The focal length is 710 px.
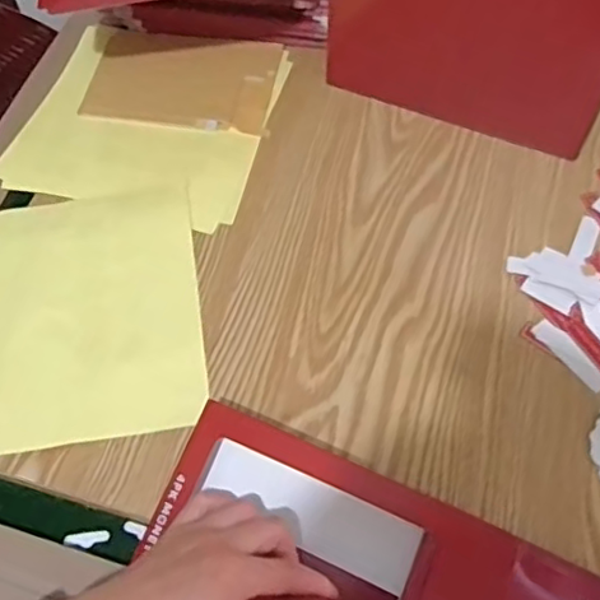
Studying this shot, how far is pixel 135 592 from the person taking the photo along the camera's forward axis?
0.37 metres

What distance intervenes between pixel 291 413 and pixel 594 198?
0.30 m

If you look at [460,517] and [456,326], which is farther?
[456,326]

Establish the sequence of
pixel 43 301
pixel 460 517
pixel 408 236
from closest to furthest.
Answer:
pixel 460 517, pixel 43 301, pixel 408 236

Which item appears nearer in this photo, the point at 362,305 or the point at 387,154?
the point at 362,305

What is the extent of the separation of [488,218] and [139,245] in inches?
10.73

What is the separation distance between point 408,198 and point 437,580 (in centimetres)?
28.8

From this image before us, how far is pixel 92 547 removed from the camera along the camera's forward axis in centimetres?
45.1

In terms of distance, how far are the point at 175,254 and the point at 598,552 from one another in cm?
33.9

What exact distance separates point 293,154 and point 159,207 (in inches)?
4.77

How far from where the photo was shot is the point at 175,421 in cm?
48.1

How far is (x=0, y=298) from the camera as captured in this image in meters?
0.51

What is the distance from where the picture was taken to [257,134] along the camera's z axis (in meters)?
0.60

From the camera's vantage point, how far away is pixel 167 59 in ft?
2.10

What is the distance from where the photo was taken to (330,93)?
62.7cm

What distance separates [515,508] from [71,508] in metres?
0.28

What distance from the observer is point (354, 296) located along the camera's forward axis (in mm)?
530

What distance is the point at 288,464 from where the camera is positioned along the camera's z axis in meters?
0.46

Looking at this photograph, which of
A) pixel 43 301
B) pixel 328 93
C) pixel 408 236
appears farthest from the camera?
pixel 328 93

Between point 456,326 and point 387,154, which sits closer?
point 456,326

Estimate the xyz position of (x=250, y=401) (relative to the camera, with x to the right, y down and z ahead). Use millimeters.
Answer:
(-36, 68, 490)

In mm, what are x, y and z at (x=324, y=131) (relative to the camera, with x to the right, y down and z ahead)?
(19, -146, 607)

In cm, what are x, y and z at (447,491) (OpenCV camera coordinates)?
(9.0, 11.7, 46.2)
